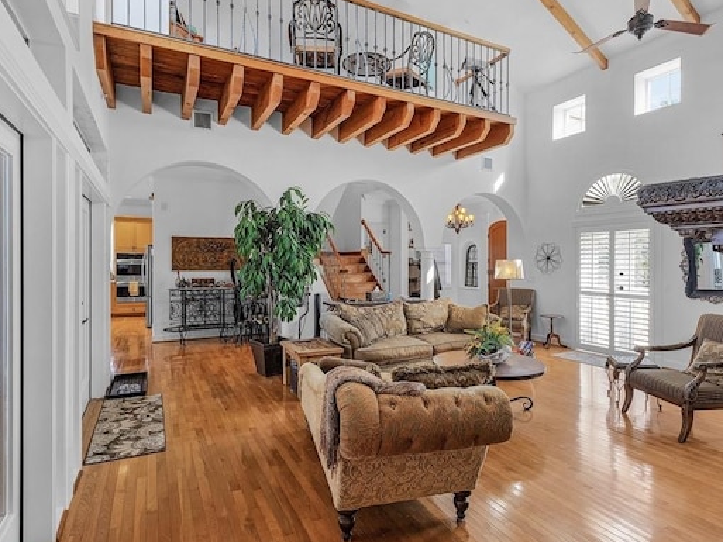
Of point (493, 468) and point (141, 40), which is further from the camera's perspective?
point (141, 40)

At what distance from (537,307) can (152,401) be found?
20.6ft

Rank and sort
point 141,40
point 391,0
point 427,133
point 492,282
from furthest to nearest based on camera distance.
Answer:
point 492,282, point 391,0, point 427,133, point 141,40

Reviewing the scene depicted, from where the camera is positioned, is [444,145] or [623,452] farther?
[444,145]

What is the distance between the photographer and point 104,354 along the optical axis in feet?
16.6

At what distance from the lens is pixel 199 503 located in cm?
282

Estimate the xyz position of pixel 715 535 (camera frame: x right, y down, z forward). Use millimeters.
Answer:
(1885, 1411, 2341)

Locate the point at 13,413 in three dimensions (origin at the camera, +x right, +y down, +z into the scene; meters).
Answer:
(-1.68, 0.69, 2.31)

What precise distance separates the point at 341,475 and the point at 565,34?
713 centimetres

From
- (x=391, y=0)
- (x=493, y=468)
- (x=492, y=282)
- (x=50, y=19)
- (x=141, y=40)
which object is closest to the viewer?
(x=50, y=19)

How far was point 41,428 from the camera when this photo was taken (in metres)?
2.40

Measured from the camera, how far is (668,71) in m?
6.14

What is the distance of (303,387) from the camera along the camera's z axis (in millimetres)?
3420

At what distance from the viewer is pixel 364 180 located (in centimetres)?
692

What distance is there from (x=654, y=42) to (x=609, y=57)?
0.67 metres

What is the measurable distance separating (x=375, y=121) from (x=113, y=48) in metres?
2.80

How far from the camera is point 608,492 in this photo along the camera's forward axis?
2829mm

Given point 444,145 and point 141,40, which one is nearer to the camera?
point 141,40

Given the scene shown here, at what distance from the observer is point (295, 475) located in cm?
315

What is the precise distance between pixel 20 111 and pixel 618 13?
22.7 ft

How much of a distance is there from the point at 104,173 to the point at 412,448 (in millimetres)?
4411

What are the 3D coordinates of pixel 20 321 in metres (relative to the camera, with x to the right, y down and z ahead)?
(-1.70, 0.25, 2.37)

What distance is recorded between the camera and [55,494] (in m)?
2.49
